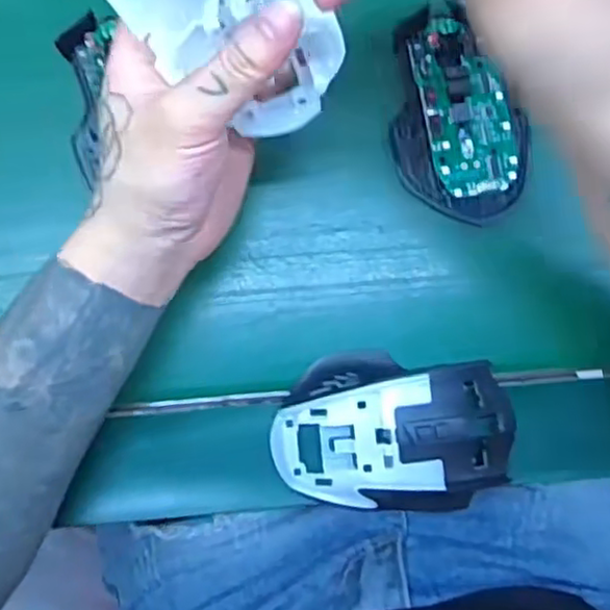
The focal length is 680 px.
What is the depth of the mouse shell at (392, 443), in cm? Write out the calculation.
Endpoints: (270, 430), (514, 440)
Real size ≈ 11.9 cm
Apparent size = √((514 − 270)² + (440 − 430)²) = 244 px
Depth = focal length × real size / apparent size = 680 × 11.9 / 244 = 33.2 cm
